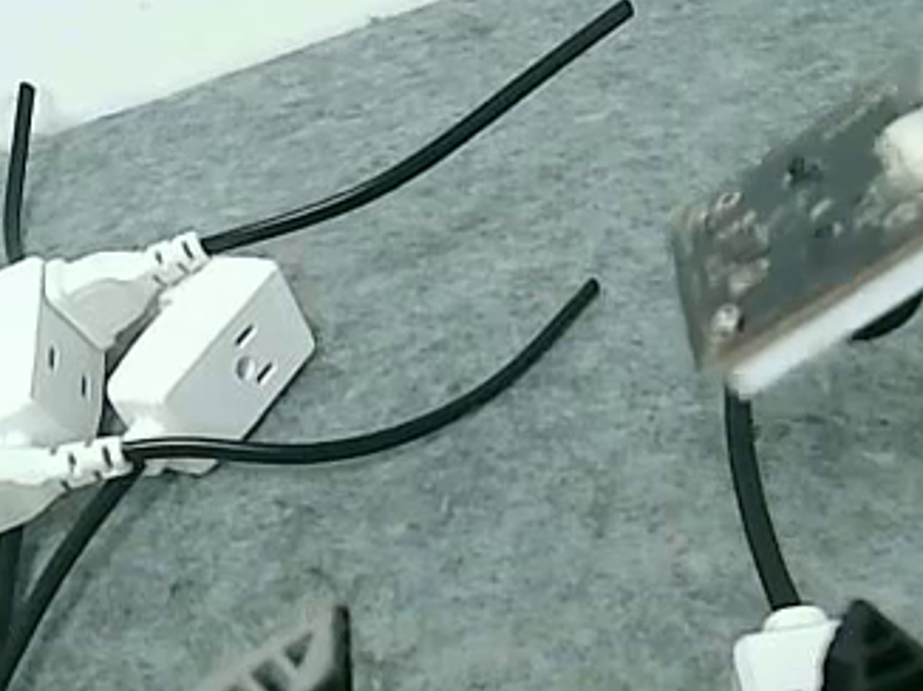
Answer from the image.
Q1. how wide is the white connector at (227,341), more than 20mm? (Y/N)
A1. Y

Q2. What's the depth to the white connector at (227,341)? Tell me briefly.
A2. The white connector at (227,341) has a depth from the camera of 293mm.

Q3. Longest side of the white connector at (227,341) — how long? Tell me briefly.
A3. The object referred to as the white connector at (227,341) is roughly 50mm long.

